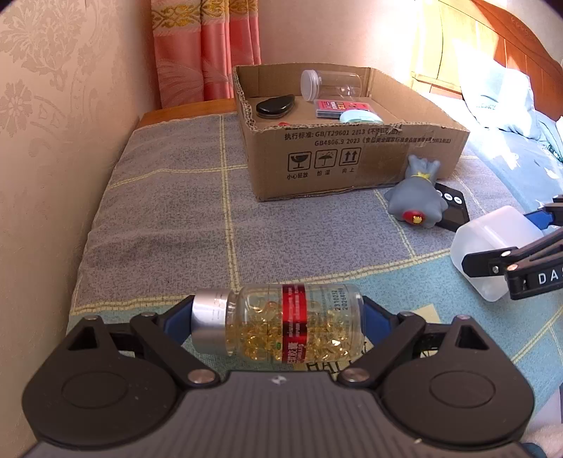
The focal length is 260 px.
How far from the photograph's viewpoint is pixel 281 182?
231 mm

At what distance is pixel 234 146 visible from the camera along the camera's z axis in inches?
12.10

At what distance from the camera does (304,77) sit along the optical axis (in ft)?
1.18

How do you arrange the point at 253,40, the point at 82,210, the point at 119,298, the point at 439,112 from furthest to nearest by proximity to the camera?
the point at 253,40 > the point at 439,112 > the point at 82,210 > the point at 119,298

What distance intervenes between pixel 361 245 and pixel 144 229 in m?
0.19

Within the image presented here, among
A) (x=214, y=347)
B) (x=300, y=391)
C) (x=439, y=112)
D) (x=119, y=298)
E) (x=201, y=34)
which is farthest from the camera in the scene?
(x=201, y=34)

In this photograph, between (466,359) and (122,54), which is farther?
(122,54)

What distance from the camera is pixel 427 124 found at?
209 mm

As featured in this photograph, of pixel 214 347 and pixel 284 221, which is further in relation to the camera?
pixel 284 221

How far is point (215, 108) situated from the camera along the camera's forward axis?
1.266ft

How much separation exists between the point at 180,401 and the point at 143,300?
0.494 ft

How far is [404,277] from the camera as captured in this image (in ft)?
0.65

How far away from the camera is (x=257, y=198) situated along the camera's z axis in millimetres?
241

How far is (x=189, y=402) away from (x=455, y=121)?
0.35m

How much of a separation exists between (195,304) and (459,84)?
134.1cm

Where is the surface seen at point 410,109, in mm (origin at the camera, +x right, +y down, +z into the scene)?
(197, -191, 323)

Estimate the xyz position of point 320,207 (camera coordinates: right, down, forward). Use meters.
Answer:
(0.039, -0.028, 0.243)

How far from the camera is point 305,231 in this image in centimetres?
22.5

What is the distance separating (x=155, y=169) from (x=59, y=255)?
143 mm

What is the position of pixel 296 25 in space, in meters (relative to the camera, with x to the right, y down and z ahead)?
(0.071, -0.847, 0.794)

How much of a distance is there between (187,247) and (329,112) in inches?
10.38

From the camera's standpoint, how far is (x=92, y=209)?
249 millimetres

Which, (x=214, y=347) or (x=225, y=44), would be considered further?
(x=225, y=44)
